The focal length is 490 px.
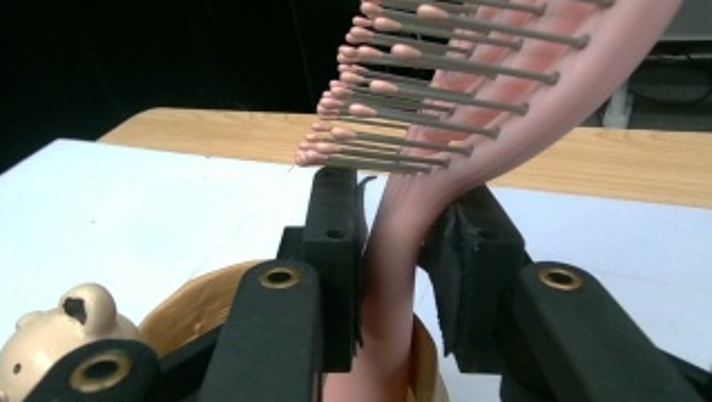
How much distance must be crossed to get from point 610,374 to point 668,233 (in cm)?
18.3

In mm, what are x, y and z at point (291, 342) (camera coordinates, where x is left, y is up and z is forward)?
(8, -17, 60)

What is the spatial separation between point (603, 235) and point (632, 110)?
1.556 m

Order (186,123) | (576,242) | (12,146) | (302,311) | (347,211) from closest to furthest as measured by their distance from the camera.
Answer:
(302,311) → (347,211) → (576,242) → (186,123) → (12,146)

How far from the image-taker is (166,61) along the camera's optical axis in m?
1.258

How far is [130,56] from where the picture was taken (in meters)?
1.204

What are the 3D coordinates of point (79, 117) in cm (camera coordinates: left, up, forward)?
(65.3, 19.8, 113.3)

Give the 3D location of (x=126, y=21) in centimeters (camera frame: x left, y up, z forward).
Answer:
(56.5, 44.2, 117.5)

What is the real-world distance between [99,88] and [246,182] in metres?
1.047

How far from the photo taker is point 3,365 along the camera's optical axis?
3.05 inches

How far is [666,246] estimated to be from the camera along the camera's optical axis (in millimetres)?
200

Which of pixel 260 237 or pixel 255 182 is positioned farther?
pixel 255 182

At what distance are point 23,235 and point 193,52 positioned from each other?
3.492ft

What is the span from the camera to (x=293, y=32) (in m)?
1.279

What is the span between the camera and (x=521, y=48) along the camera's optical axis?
0.074 m

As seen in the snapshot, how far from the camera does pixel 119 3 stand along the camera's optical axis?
1.152 meters

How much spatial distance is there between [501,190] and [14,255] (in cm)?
29.3

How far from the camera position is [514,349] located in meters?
0.077

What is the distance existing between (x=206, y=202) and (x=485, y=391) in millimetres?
203

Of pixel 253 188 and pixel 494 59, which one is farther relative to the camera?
pixel 253 188

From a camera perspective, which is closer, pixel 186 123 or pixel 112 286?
pixel 112 286

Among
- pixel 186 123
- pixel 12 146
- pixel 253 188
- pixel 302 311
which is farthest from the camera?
pixel 12 146

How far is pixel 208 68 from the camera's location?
1305mm
